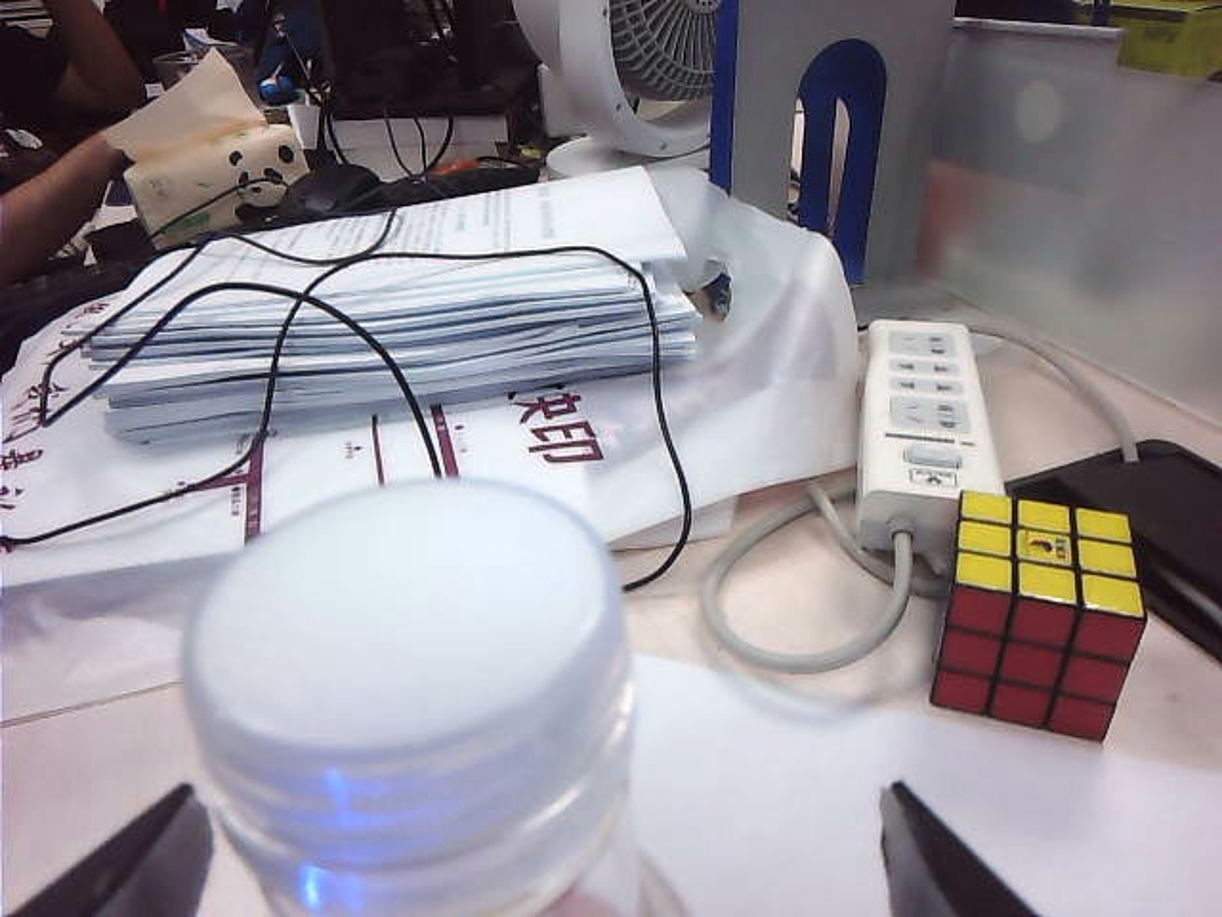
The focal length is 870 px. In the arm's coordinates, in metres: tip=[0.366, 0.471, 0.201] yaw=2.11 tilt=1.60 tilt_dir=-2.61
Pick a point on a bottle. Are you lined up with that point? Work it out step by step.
Bottle: at (409, 677)
Where the gripper would land if lowered vertically: (541, 793)
Error right in the picture ≈ -0.007 m
Error up in the picture ≈ -0.012 m (measured parallel to the ground, though from here the point appears above the landing spot)
Picture right, in the arm's axes = (cos(yaw), sin(yaw)) = (cos(2.11), sin(2.11)) = (-0.513, 0.858)
Picture up, in the arm's axes = (-sin(yaw), cos(yaw)) = (-0.858, -0.513)
Move = error right × picture right + error up × picture up = -0.007 × (-0.513, 0.858) + (-0.012) × (-0.858, -0.513) = (0.014, 0.000) m
New position = tip + move = (0.366, 0.471) + (0.014, 0.000) = (0.380, 0.471) m
Distance to move = √(0.014² + 0.000²) = 0.014 m
Lined up (within 0.02 m)? 0.014 < 0.02, so yes
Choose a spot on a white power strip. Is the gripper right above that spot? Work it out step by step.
White power strip: at (927, 440)
Where the gripper would land if lowered vertically: (541, 793)
Error right in the picture ≈ 0.136 m
Error up in the picture ≈ 0.276 m
Picture right, in the arm's axes = (cos(yaw), sin(yaw)) = (cos(2.11), sin(2.11)) = (-0.513, 0.858)
Picture up, in the arm's axes = (-sin(yaw), cos(yaw)) = (-0.858, -0.513)
Move = error right × picture right + error up × picture up = 0.136 × (-0.513, 0.858) + 0.276 × (-0.858, -0.513) = (-0.307, -0.025) m
New position = tip + move = (0.366, 0.471) + (-0.307, -0.025) = (0.059, 0.446) m
Distance to move = √((-0.307)² + (-0.025)²) = 0.308 m
Lined up (within 0.02 m)? 0.308 ≥ 0.02, so no
